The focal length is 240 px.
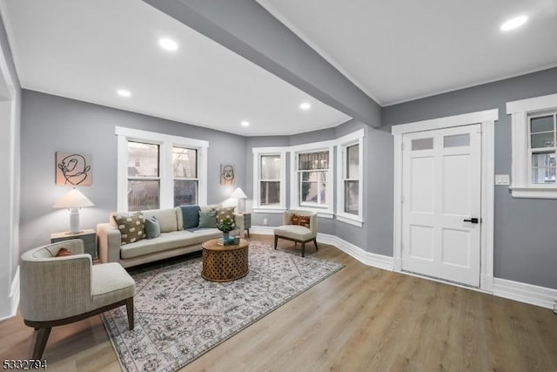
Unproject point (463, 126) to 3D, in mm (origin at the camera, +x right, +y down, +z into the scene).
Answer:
(2389, -764, 3039)

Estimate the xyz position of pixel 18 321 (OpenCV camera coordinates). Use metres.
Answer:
(-2.48, 1.30, 2.25)

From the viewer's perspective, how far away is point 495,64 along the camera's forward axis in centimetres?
248

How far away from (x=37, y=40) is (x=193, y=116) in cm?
237

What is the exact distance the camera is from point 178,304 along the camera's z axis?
100 inches

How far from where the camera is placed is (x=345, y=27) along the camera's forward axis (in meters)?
1.90

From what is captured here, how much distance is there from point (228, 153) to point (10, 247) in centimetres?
392

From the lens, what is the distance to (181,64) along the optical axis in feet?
8.20

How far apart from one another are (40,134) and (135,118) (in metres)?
1.28

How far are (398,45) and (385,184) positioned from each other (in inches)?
81.6

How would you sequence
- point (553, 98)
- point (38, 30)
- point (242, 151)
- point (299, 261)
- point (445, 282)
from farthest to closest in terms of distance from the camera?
point (242, 151), point (299, 261), point (445, 282), point (553, 98), point (38, 30)

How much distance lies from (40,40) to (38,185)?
209 centimetres

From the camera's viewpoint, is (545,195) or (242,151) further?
(242,151)

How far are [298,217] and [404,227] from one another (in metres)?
1.93

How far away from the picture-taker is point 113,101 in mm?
3668

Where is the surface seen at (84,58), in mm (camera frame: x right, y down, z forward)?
(-1995, -1309, 2424)

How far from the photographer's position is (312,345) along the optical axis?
1.96 m

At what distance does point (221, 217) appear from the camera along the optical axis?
4.64m

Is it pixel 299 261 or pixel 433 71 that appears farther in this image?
pixel 299 261

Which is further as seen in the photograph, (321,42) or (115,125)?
(115,125)

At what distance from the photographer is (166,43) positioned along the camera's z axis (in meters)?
2.14

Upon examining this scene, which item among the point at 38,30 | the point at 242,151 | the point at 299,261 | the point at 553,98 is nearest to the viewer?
the point at 38,30

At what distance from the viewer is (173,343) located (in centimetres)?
194
